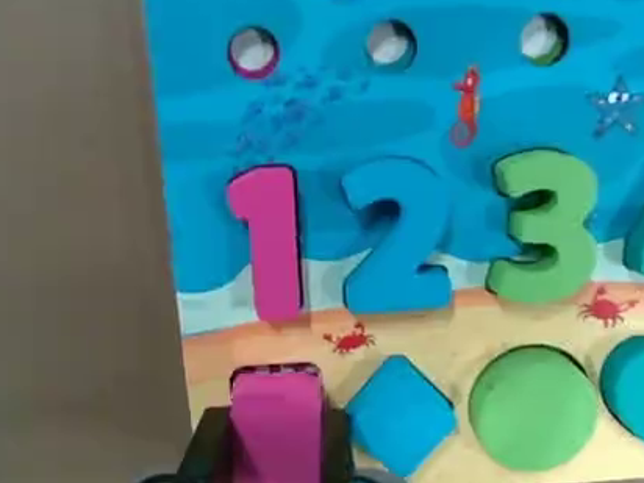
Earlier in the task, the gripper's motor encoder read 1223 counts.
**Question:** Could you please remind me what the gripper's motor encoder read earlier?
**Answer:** 1223 counts

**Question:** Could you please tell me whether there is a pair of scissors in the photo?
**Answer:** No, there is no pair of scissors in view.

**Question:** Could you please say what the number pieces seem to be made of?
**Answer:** They seem to be made of painted wood, though foam or plastic is possible.

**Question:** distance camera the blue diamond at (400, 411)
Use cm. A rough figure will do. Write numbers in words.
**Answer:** Sixteen centimetres

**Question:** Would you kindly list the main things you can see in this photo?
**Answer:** I can see a sea-themed puzzle board with number pieces 1, 2 and 3, colourful shape pieces, printed sea creatures, and dark gripper fingers by a pink piece.

